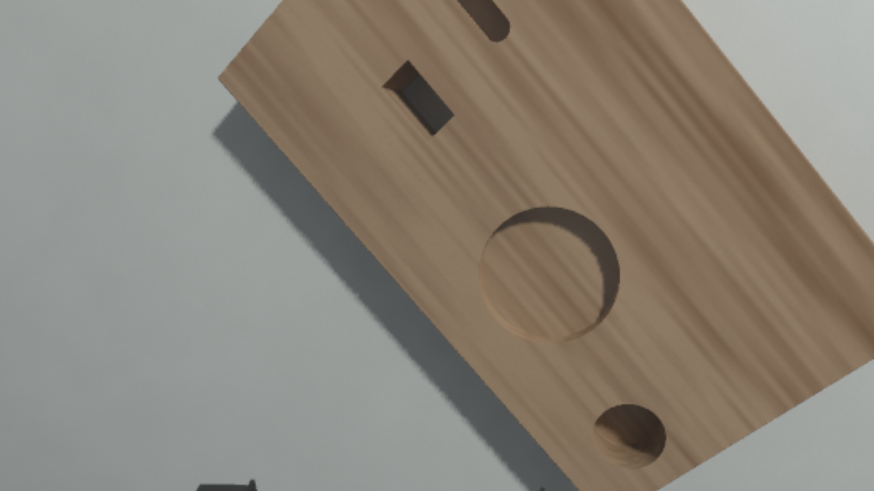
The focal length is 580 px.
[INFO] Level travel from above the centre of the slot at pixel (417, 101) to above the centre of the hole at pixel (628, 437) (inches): 4 inches
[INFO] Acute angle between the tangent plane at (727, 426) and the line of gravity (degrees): 90°
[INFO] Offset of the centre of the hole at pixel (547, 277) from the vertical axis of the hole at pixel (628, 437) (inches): 2 inches
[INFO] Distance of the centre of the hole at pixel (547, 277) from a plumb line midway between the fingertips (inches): 2 inches
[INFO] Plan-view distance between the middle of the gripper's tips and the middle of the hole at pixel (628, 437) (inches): 2 inches
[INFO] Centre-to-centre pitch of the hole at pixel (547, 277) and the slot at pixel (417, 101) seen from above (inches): 2 inches
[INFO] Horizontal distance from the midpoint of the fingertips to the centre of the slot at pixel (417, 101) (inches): 4 inches
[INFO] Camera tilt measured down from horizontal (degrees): 72°
